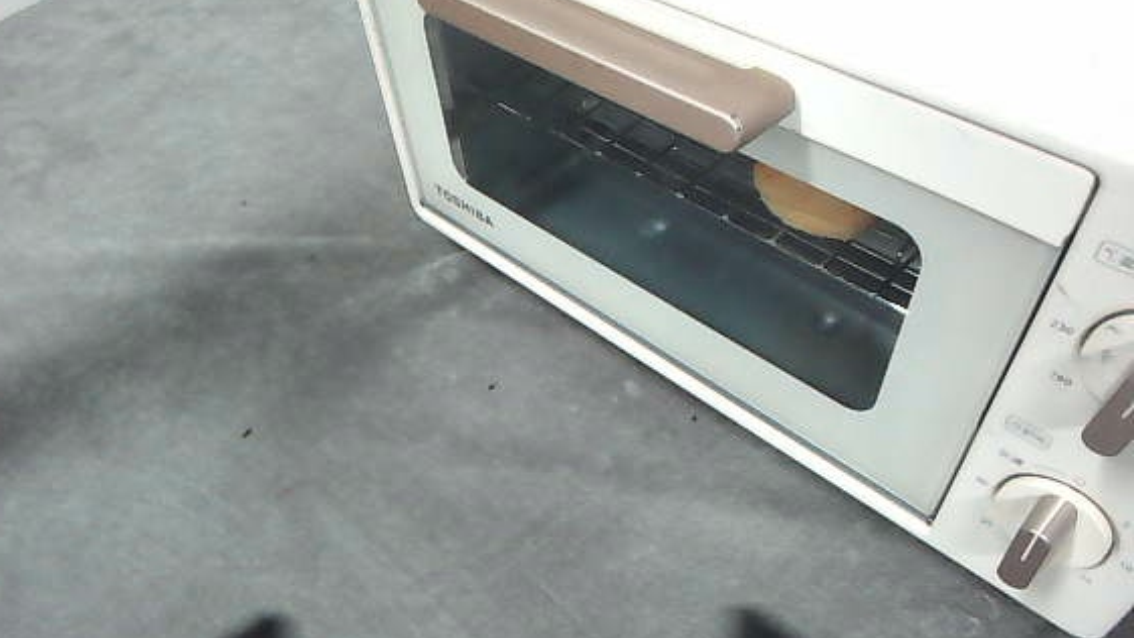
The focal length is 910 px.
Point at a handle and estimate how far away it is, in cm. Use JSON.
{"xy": [693, 91], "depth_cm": 25.0}
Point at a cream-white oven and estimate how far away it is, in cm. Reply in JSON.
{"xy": [929, 313], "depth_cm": 27.6}
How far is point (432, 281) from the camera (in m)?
0.492
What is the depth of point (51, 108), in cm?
63.6
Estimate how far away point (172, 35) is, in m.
0.677
